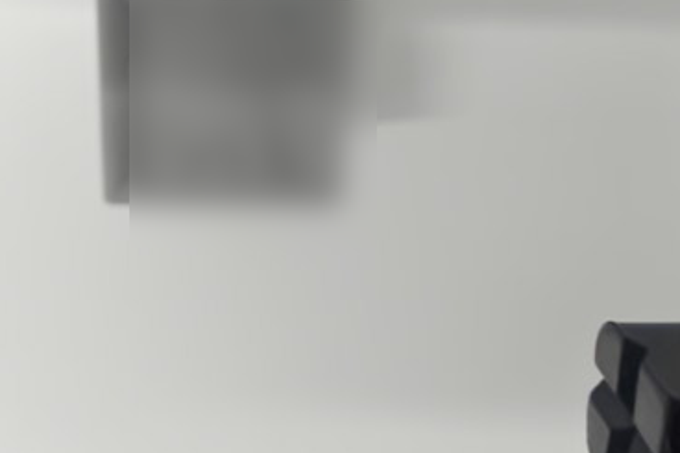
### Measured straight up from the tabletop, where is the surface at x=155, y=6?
The surface at x=155, y=6 is 51 mm above the tabletop.

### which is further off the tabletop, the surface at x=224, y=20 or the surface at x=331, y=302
The one that's higher is the surface at x=224, y=20.

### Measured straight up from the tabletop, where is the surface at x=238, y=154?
The surface at x=238, y=154 is 51 mm above the tabletop.

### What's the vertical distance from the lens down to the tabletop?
The lens's height over the tabletop is 250 mm.

